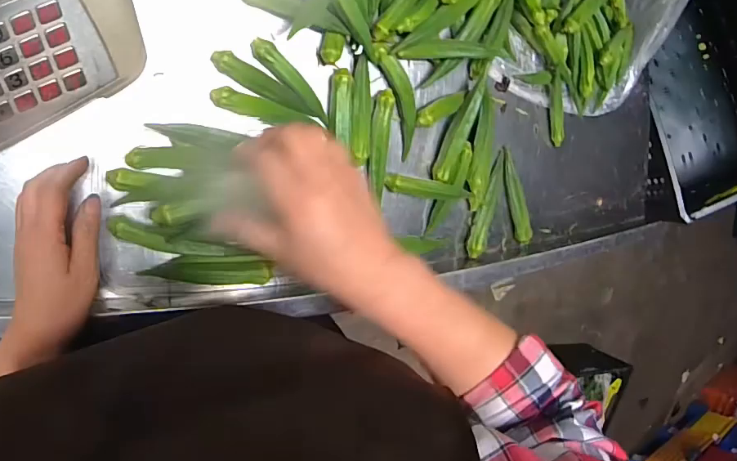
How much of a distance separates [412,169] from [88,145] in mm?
319

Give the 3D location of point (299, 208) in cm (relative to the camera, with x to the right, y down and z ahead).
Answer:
(-4.4, -1.4, 31.8)

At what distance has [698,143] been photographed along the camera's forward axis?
0.938m

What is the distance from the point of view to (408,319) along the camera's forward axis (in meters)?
0.331

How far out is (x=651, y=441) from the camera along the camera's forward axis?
2357mm

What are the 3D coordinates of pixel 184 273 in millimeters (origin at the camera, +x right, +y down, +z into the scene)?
(-151, 39, 401)

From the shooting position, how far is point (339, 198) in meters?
0.323

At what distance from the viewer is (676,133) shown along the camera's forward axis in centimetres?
94.8

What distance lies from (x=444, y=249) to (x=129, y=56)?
369 millimetres

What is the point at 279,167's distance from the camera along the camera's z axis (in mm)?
317

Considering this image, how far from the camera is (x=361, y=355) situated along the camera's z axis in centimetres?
29.8

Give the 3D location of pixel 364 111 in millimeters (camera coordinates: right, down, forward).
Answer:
(-3, -108, 451)

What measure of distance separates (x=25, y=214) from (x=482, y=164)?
0.428 m

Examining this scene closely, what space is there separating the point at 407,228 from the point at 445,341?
0.202m

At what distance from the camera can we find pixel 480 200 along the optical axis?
0.537 meters

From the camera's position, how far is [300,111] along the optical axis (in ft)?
1.396
